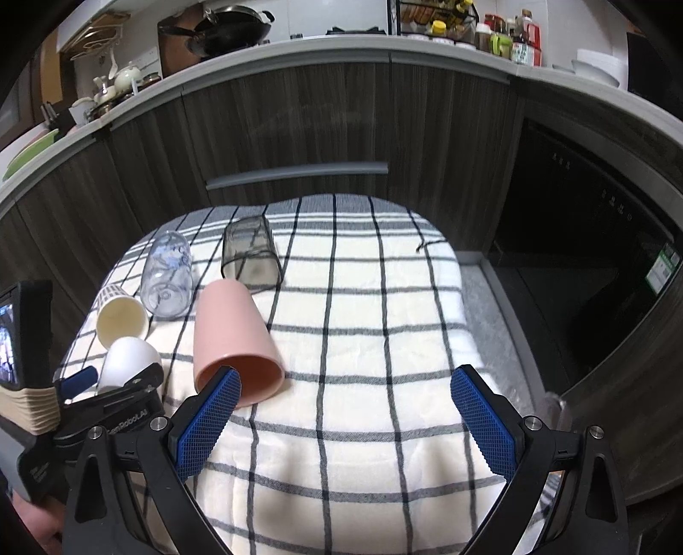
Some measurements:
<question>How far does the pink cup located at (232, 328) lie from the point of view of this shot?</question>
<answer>18.3 cm</answer>
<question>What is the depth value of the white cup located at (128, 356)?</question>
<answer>17.1 cm</answer>
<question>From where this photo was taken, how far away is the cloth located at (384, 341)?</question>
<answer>24.8 cm</answer>
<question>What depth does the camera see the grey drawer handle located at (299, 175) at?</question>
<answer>72.5 cm</answer>
